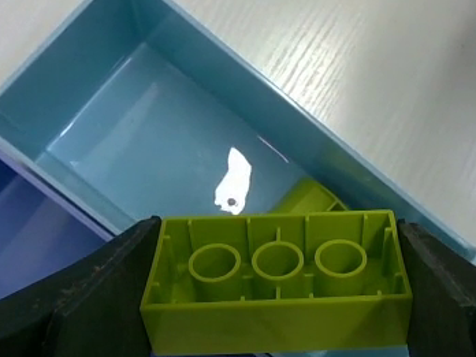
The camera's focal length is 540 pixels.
- Measure the gap from the fingertips to the green lego near (252, 283).
- 1.9 cm
- How far forward of the tool tip is the light blue bin near (133, 111), along the tool axis?
A: 4.4 cm
B: 9.6 cm
- B: 9.6 cm
- I need to line up with the light blue bin near (133, 111). How far sideways?
A: left: 7.1 cm
B: right: 7.1 cm
- A: left: 7.1 cm
